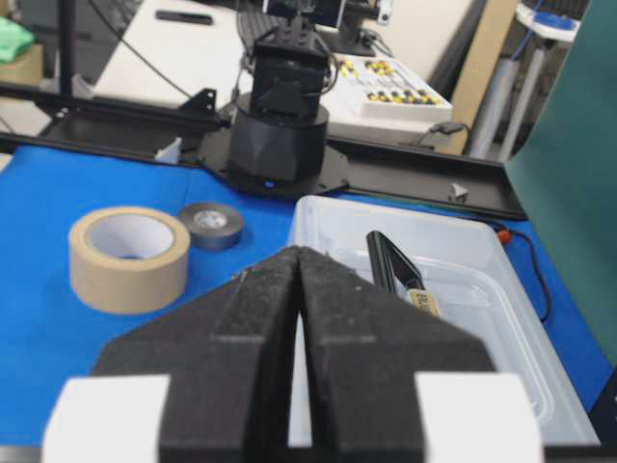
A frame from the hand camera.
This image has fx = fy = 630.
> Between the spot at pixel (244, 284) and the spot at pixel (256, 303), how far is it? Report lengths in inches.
0.4 in.
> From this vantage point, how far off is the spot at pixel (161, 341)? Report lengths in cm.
8.9 cm.
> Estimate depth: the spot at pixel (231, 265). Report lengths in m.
0.642 m.
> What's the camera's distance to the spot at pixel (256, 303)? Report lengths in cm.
10.9 cm.
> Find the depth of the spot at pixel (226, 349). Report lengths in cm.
8.8 cm.
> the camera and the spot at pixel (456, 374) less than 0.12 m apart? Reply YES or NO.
YES.
